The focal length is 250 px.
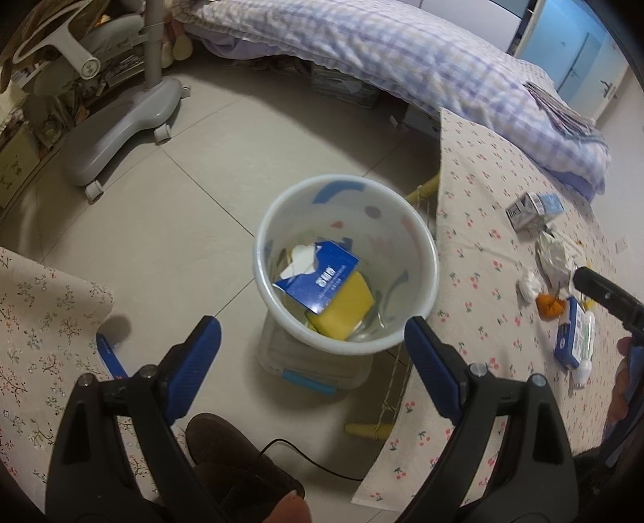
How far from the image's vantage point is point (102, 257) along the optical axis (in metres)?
0.492

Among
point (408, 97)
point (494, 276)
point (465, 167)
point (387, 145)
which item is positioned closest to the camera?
point (494, 276)

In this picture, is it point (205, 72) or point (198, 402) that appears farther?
point (205, 72)

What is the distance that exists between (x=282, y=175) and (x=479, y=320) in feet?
1.902

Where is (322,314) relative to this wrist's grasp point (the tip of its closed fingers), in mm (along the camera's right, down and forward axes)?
(12, 36, 154)

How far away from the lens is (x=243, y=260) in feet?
1.753

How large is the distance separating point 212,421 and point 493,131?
0.774m

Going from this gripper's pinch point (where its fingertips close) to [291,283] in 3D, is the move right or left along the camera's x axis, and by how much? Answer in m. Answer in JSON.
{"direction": "left", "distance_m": 0.024}

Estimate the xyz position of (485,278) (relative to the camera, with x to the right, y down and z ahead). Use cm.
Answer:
(18.7, 2.7, 21.9)

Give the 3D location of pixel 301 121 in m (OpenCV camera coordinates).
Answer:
(-0.037, -0.444, 0.754)

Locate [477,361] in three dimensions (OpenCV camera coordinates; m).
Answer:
(0.158, 0.103, 0.181)

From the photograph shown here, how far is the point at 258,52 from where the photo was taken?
0.683 meters

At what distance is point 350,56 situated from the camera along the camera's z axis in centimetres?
48.1

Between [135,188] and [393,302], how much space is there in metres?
0.747

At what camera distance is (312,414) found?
0.416m

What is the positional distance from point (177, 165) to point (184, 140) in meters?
0.124

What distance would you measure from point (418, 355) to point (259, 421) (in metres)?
0.448

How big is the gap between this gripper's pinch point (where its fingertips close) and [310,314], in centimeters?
16.1

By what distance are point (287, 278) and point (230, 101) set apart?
0.846m

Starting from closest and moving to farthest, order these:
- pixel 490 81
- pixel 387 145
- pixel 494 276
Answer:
pixel 494 276 → pixel 490 81 → pixel 387 145

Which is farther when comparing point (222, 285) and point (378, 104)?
point (378, 104)

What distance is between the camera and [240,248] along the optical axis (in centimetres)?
54.6

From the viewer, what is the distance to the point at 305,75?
87.7cm

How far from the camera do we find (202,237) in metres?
0.546

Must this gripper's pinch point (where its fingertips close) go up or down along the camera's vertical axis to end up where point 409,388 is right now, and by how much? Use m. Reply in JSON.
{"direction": "down", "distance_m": 0.090}

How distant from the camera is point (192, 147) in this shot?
671 millimetres
